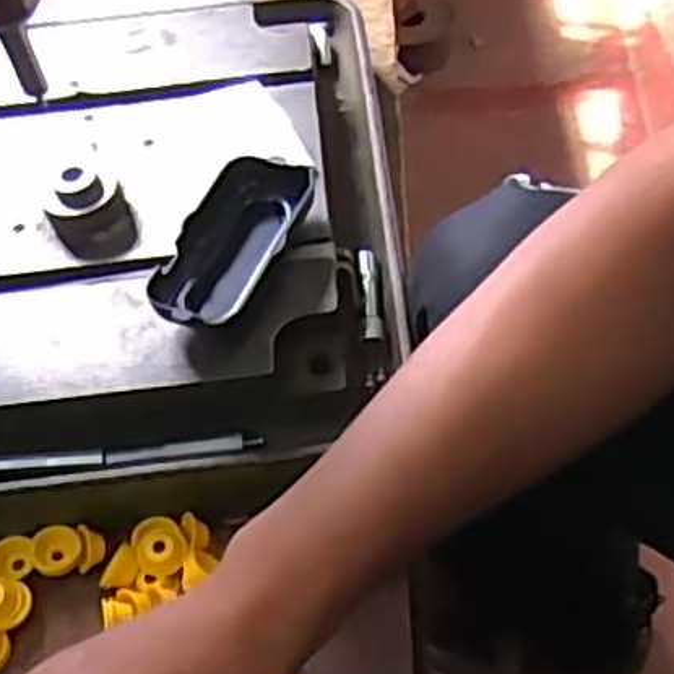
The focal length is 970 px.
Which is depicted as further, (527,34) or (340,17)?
(527,34)

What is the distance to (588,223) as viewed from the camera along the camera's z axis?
0.376 metres

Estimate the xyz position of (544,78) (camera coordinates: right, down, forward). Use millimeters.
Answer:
(283, -350, 1335)

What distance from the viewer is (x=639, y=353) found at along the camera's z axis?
0.380 m

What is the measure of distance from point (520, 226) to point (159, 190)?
8.33 inches

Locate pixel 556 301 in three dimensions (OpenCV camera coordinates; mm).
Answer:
(84, -13, 371)

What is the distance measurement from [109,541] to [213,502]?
0.189ft

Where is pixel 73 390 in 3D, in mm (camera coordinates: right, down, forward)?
(-129, 27, 477)

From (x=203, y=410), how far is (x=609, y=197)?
0.219 meters

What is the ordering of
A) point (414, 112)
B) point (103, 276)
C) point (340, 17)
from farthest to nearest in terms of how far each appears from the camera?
1. point (414, 112)
2. point (340, 17)
3. point (103, 276)

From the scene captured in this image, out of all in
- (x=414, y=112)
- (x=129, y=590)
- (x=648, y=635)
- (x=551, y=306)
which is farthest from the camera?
(x=414, y=112)

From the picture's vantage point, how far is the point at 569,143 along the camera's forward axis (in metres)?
1.249

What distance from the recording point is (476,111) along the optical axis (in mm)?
1316

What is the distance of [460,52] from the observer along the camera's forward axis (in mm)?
1341

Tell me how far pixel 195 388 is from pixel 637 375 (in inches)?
8.25

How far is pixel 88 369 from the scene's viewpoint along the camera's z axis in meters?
0.483

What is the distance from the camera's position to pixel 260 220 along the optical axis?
0.529 metres

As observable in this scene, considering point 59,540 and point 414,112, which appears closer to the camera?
point 59,540

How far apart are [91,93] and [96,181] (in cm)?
11.3

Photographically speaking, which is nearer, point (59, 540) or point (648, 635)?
point (59, 540)

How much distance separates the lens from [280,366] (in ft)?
1.586

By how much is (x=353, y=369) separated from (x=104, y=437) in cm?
13.1

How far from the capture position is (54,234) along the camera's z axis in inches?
21.12
